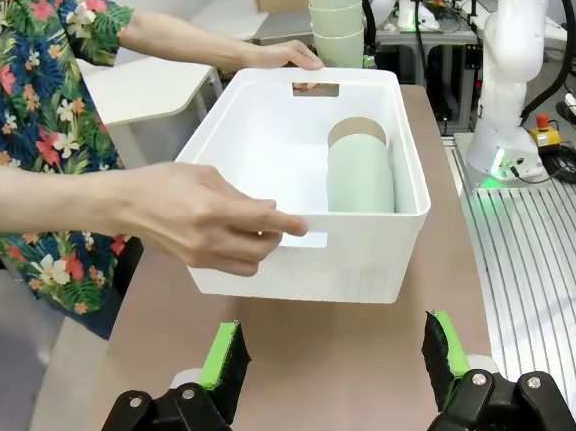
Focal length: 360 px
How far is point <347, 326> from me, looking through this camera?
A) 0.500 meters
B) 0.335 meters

A)

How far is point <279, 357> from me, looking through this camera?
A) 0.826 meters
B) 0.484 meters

B)

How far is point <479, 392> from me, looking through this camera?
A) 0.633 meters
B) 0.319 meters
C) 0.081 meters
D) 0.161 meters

C)

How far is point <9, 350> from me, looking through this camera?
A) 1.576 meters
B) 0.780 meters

A)

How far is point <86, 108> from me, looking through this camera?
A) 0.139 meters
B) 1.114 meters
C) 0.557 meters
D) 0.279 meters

C)

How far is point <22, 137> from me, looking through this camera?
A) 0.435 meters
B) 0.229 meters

A)

